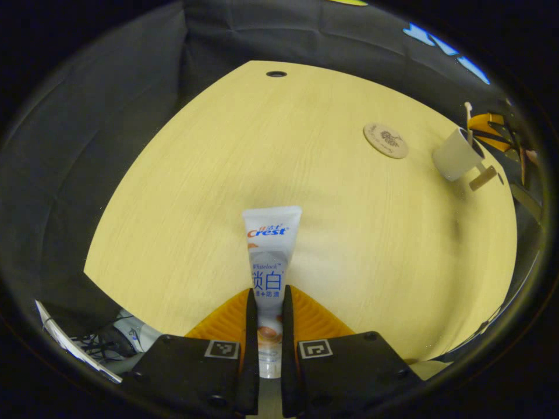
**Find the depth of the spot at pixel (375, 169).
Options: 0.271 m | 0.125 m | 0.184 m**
0.271 m

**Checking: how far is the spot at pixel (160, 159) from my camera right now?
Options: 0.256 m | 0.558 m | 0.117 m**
0.256 m

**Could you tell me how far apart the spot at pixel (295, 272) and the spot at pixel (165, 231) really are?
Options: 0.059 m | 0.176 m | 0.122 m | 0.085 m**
0.176 m

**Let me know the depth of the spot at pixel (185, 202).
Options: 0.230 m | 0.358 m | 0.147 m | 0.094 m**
0.230 m

